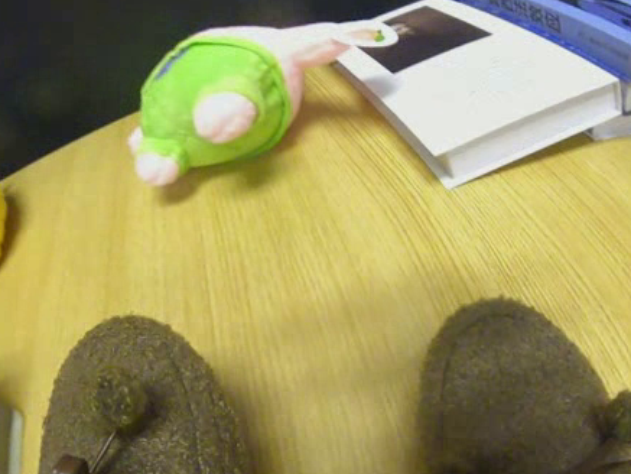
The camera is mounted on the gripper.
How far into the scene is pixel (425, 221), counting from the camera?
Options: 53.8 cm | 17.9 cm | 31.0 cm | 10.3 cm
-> 31.0 cm
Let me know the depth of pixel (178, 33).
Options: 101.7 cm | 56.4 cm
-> 56.4 cm
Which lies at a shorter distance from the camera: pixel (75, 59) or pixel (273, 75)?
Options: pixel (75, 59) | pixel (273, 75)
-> pixel (273, 75)
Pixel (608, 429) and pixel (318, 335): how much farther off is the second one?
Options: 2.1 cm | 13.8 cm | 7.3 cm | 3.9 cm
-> 13.8 cm
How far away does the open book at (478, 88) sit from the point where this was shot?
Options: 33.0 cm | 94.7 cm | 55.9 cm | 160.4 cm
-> 33.0 cm
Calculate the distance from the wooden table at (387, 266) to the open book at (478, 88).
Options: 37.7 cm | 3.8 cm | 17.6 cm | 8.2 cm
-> 17.6 cm
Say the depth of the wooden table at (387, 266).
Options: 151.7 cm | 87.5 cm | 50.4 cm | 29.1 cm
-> 29.1 cm
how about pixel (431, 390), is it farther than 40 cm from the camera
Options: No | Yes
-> No
